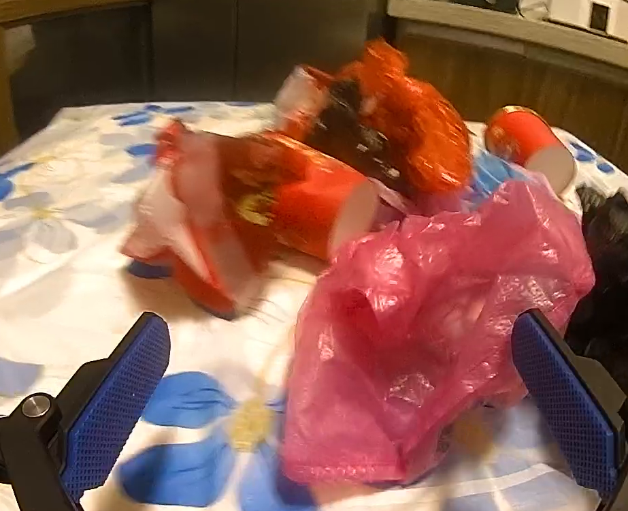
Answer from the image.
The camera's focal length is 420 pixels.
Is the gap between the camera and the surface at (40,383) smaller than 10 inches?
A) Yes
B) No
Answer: A
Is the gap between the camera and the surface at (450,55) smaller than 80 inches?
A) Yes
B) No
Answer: A
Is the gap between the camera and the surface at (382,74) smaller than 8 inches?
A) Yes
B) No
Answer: B
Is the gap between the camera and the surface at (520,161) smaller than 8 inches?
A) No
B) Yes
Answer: A
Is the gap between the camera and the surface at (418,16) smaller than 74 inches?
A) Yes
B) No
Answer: A
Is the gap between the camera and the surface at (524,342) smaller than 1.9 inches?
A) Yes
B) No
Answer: B
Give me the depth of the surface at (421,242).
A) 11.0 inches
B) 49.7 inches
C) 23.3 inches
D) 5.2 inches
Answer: D
